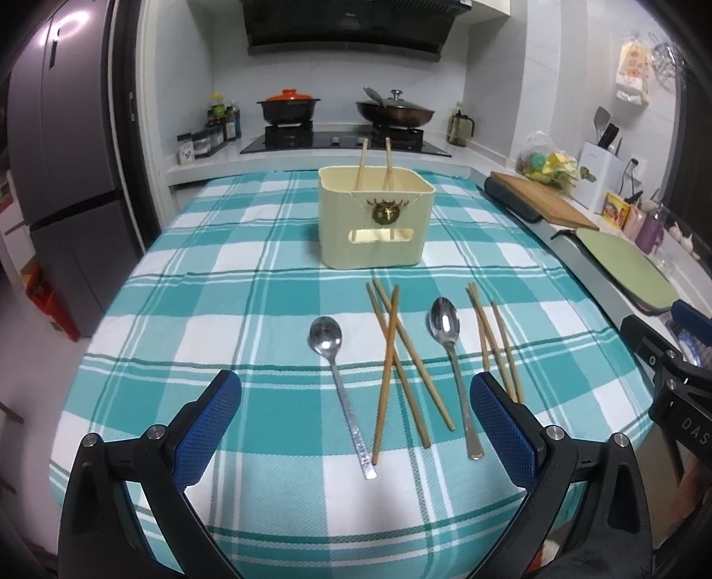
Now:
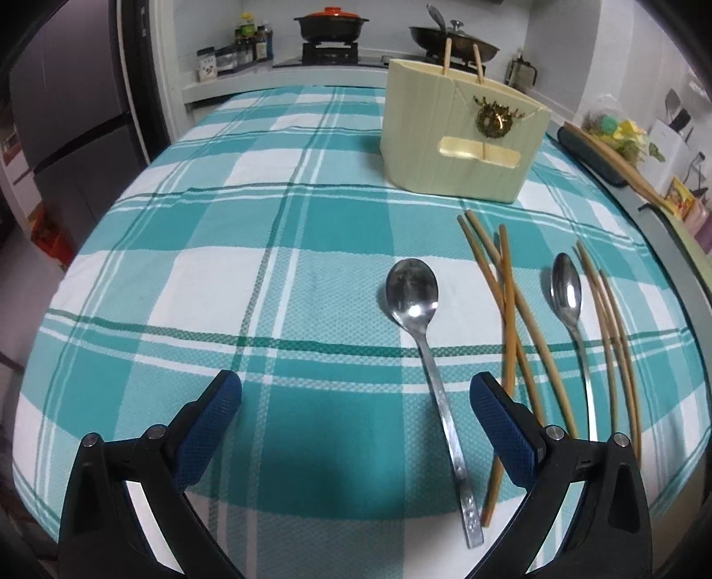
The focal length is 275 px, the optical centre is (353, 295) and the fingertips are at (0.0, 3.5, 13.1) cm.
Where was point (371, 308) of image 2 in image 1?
[304, 346]
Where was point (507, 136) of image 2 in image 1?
[398, 220]
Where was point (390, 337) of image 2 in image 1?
[314, 360]
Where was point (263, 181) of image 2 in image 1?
[238, 269]
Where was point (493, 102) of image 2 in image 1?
[381, 201]
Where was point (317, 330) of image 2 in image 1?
[274, 359]
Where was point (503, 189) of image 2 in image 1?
[404, 256]
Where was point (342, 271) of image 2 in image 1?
[288, 327]
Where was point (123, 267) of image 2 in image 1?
[149, 327]
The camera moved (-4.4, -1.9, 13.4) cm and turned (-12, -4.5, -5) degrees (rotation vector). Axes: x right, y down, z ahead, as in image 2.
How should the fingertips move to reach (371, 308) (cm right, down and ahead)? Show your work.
Match in image 1: (304, 346)
Lens distortion: small
Without the rotation = (304, 346) rotated by (12, 4.5, 5) degrees = (325, 284)
Disparity in x = 325 − 371 = -46 px
Pixels from centre = 325 − 353 = -28 px
Depth = (focal length × move right − pixels from centre × move ahead) ÷ disparity = (275 × (-4.4) − (-28) × 13.4) ÷ (-46) = (-1210 − (-375.2)) ÷ (-46) = -834.8 ÷ (-46) = 18.1 cm
Right of the camera = (x − centre x) × depth ÷ focal length = (371 − 353) × 18.1 ÷ 275 = 1.2 cm
Down from the camera = (y − centre y) × depth ÷ focal length = (308 − 295) × 18.1 ÷ 275 = 0.9 cm
Offset = (right, down, depth) − fingertips = (1.2, 0.9, 18.1) − (0.0, 3.5, 13.1) = (1.2, -2.6, 5.0) cm
Is that point where the fingertips would close? no
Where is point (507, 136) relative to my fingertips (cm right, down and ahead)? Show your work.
Match in image 1: (398, 220)
Lens distortion: too large to triangulate
Estimated depth ≈ 19.9 cm
Right of the camera ≈ 14.7 cm
Down from the camera ≈ -15.0 cm
Offset = (right, down, depth) − fingertips = (14.7, -15.0, 19.9) − (0.0, 3.5, 13.1) = (14.7, -18.5, 6.8) cm
Is that point where the fingertips would close? no
